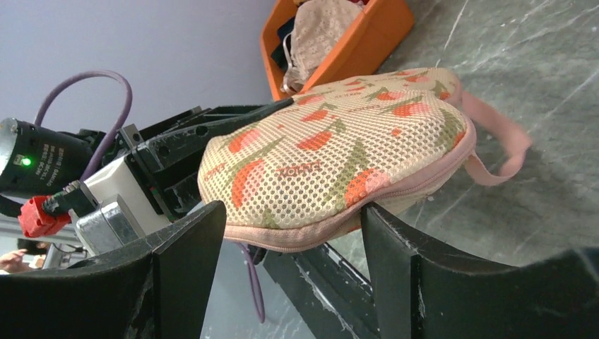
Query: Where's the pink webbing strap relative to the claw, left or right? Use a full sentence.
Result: Relative to my fingers, the pink webbing strap is on my right.
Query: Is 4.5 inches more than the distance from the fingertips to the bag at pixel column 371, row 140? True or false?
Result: True.
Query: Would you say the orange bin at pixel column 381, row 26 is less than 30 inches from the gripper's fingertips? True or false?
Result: True.
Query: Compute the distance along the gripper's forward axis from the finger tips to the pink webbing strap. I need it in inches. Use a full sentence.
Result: For the fingertips to be even with the pink webbing strap, the arm must advance 5.2 inches.
